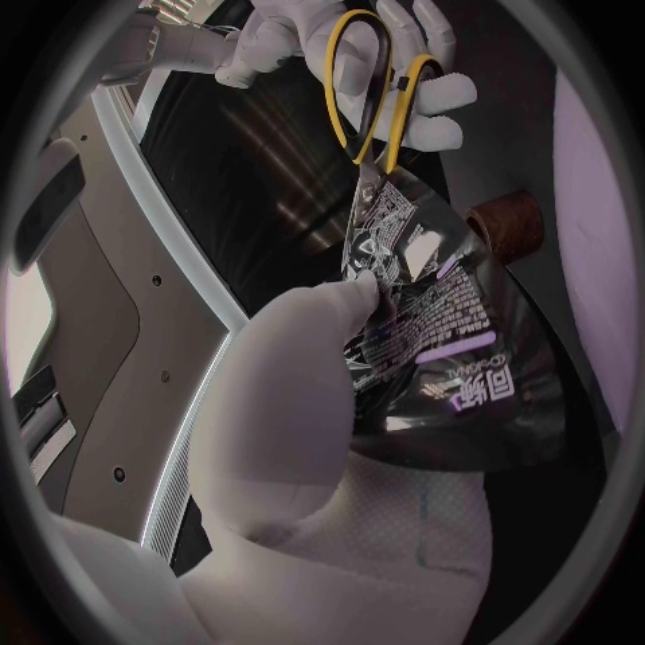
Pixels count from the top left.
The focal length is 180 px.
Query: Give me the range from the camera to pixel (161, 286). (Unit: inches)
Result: I'd estimate 38.9 inches.
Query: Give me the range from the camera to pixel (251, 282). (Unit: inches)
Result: I'd estimate 57.2 inches.
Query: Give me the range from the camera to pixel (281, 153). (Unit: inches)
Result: I'd estimate 35.6 inches.
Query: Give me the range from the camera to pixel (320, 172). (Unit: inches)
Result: I'd estimate 37.6 inches.
